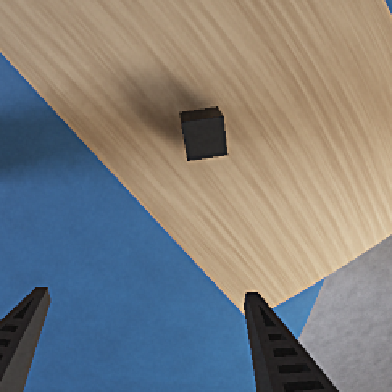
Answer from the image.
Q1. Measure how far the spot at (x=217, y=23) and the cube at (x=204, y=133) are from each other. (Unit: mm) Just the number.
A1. 99

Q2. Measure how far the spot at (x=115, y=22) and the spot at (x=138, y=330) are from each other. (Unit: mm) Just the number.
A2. 366

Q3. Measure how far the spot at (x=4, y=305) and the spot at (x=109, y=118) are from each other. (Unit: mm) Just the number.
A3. 291

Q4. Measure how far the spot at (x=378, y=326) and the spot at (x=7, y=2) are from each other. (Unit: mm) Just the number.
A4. 1758

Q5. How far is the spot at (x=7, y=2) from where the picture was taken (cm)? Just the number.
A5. 26.2

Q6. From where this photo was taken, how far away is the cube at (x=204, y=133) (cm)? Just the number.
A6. 30.1

